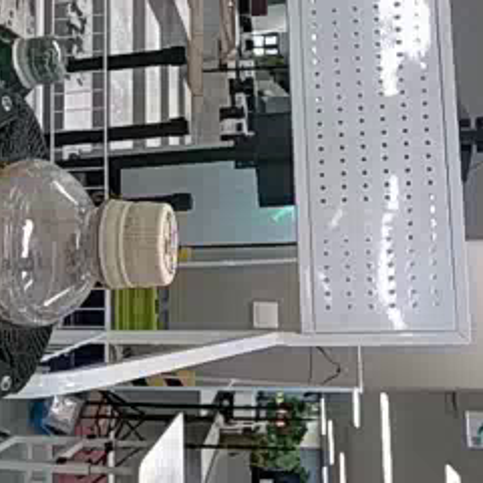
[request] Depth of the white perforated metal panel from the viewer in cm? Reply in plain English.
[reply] Roughly 51.7 centimeters.
